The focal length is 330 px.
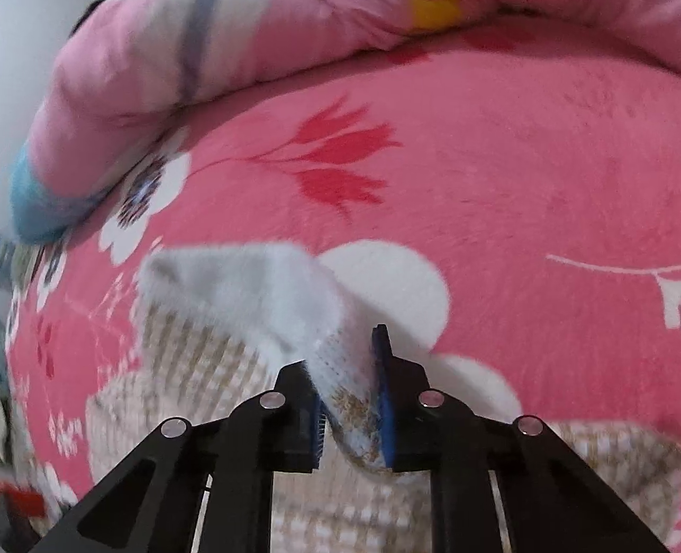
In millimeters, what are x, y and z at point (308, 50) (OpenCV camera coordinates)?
(-34, -232, 277)

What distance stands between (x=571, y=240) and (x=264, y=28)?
0.325 meters

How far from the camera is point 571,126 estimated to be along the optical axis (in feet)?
0.565

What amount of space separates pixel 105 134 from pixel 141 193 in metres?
0.118

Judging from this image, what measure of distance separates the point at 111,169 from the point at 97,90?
0.179 metres

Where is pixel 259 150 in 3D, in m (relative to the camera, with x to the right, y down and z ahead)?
(-0.082, -0.126, 0.305)

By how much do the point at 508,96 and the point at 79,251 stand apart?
717 mm

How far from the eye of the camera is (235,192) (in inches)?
11.72

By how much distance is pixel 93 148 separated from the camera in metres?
0.376

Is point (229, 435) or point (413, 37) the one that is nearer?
point (229, 435)

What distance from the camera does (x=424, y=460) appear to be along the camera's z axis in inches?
2.72

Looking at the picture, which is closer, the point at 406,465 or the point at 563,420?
the point at 406,465

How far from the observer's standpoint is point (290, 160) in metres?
0.279

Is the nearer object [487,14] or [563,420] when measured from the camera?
[563,420]

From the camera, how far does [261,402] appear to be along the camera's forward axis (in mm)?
81

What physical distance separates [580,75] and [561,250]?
17.0cm

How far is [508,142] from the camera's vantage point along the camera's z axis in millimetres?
193

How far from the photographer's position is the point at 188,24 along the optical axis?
24.7 cm

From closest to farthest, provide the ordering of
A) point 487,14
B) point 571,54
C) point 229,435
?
point 229,435
point 571,54
point 487,14

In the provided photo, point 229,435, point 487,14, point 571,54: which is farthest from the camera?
point 487,14

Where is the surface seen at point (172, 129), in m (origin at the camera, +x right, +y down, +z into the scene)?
(-0.283, -0.241, 0.454)

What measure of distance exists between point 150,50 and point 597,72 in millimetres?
467

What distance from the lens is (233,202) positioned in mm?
294
